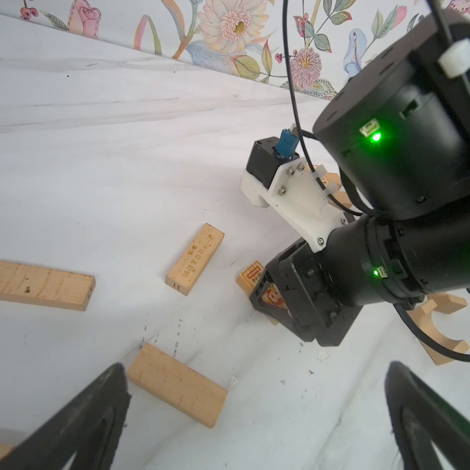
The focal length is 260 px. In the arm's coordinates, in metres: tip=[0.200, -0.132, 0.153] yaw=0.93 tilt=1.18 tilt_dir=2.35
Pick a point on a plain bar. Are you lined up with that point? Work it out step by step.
Plain bar: at (177, 384)
Where the gripper would land if it went straight down: (191, 424)
Gap right in the picture: about -0.015 m
Gap up in the picture: about 0.022 m
Picture right, in the arm's axes = (cos(yaw), sin(yaw)) = (cos(0.93), sin(0.93)) = (0.598, 0.802)
Picture up, in the arm's axes = (-sin(yaw), cos(yaw)) = (-0.802, 0.598)
Move = gap right * picture right + gap up * picture up = -0.015 * (0.598, 0.802) + 0.022 * (-0.802, 0.598) = (-0.027, 0.001) m
New position = tip + move = (0.200, -0.132) + (-0.027, 0.001) = (0.173, -0.131) m
Distance to move = sqrt((-0.027)^2 + 0.001^2) = 0.027 m
Lined up (within 0.02 m)? 0.027 >= 0.02, so no
